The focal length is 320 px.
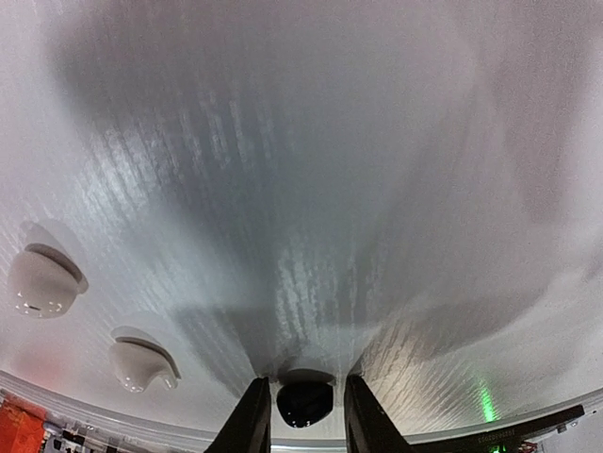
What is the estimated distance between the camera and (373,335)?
0.073 m

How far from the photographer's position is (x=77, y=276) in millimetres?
63

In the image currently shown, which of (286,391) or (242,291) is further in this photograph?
(286,391)

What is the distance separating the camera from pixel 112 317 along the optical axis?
75 millimetres

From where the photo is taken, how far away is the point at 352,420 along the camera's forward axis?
76mm

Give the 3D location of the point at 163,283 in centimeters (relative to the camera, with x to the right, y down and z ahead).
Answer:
(-2.9, 1.2, 6.2)

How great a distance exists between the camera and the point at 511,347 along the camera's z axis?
0.265 feet

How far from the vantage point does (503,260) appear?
5.4 centimetres

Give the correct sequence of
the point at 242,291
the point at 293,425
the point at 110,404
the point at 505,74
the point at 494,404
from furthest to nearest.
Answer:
the point at 110,404 > the point at 494,404 > the point at 293,425 > the point at 242,291 > the point at 505,74

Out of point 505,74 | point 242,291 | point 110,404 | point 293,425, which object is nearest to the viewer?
point 505,74

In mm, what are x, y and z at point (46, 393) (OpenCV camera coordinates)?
(-233, 152, 199)

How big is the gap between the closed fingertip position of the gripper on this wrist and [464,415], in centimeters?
10.9

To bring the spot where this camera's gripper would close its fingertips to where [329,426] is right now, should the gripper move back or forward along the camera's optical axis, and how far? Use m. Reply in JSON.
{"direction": "forward", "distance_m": 0.046}

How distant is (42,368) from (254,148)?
20.1 centimetres

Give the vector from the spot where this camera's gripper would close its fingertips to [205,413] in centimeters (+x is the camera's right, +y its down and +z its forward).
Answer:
(-5.0, 4.2, 4.5)

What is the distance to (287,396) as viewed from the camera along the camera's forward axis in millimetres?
89

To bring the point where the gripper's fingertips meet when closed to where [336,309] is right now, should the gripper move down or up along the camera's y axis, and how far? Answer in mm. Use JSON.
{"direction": "up", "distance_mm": 35}

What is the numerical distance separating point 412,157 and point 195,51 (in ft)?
0.100

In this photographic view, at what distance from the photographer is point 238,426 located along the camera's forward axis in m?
0.065

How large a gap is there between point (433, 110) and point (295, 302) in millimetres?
45

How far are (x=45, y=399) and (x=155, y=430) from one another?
152 mm

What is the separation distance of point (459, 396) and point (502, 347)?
4.7cm

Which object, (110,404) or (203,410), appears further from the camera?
(110,404)

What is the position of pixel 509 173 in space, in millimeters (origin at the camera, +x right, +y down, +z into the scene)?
(31, -8, 41)

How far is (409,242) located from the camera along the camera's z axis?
2.03 inches

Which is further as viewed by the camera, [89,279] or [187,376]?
[187,376]

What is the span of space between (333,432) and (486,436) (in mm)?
140
